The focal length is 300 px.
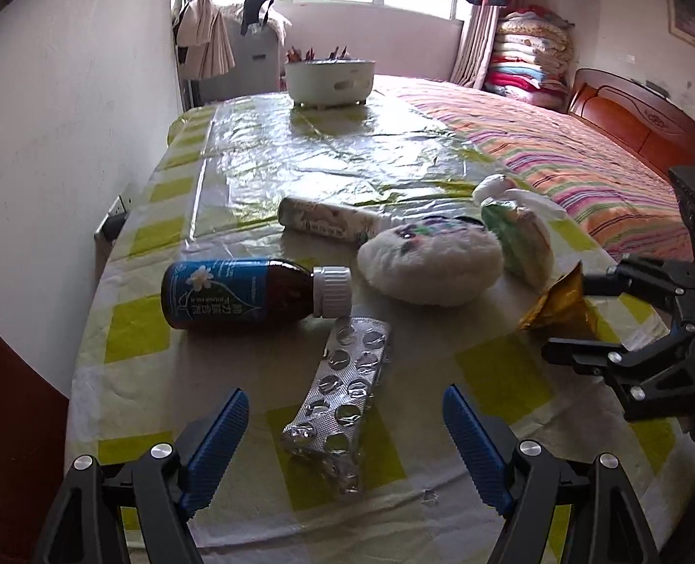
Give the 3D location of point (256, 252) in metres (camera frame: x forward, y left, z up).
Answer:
(0.235, 0.073, 0.024)

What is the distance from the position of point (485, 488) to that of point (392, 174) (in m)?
0.34

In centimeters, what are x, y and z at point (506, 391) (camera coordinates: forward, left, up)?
(15.5, -9.6, -6.4)

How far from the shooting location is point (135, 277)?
0.21 metres

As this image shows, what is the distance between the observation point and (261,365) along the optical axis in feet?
0.54

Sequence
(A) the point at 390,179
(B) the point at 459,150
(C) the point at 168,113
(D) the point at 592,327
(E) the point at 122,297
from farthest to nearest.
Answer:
(C) the point at 168,113 > (B) the point at 459,150 > (A) the point at 390,179 > (E) the point at 122,297 > (D) the point at 592,327

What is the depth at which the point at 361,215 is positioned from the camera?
0.743 feet

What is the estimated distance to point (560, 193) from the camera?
400 millimetres

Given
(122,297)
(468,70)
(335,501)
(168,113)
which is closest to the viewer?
(335,501)

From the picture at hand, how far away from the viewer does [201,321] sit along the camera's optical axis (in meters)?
0.16

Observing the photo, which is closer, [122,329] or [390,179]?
[122,329]

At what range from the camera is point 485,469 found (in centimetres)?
7.0

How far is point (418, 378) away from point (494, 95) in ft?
5.68

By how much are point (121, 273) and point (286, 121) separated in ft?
1.46

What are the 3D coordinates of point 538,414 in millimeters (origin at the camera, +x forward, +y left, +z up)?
(142, -115, -77)

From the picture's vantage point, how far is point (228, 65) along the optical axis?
1268 millimetres

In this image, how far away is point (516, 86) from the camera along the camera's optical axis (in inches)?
75.55

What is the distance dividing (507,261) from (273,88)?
208.5 centimetres

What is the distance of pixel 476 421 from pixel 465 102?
108.7cm

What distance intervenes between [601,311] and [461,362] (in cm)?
17.2

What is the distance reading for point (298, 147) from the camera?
1.361 ft

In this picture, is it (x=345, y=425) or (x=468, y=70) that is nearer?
(x=345, y=425)

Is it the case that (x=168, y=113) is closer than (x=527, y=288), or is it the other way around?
(x=527, y=288)
